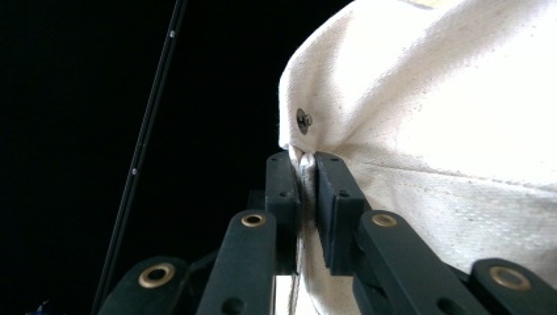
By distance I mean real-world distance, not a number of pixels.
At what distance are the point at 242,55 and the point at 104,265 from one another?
37.79 inches

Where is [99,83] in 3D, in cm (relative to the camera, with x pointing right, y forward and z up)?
(-61.0, 96.7, 25.2)

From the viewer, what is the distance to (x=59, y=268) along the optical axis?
105.4 centimetres

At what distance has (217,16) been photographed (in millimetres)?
1013

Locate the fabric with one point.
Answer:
(447,131)

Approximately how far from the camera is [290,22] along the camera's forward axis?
106.3cm

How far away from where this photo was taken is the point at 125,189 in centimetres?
105.4

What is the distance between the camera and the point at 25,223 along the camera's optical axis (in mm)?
992

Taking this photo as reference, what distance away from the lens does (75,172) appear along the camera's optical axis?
3.285 feet

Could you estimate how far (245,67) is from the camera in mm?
1066

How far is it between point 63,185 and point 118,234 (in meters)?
0.258

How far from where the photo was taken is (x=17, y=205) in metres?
0.973

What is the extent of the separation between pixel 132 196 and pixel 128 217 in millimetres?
85

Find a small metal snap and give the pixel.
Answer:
[302, 120]

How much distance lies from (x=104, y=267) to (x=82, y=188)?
1.056 feet

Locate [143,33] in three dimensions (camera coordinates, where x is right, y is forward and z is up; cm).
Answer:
(-46.0, 97.4, 42.5)
